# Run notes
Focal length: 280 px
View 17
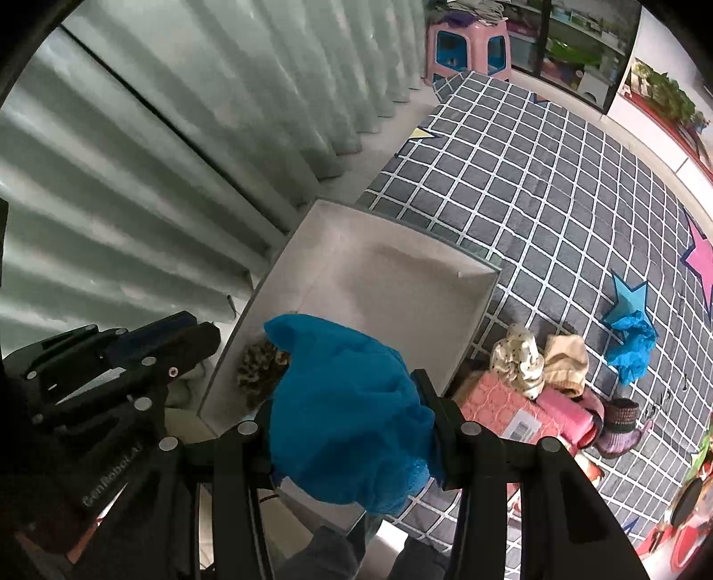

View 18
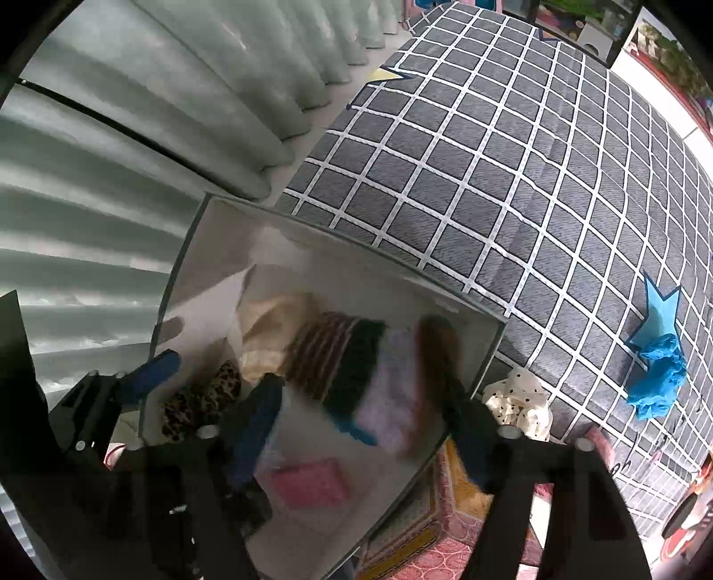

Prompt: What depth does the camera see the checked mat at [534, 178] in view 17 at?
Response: 315mm.

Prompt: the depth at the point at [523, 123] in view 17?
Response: 335mm.

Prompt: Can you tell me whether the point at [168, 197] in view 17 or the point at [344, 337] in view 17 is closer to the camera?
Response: The point at [344, 337] in view 17.

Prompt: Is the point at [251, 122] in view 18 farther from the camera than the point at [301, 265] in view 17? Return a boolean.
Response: True

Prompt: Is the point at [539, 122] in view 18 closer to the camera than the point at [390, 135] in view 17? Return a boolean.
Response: True

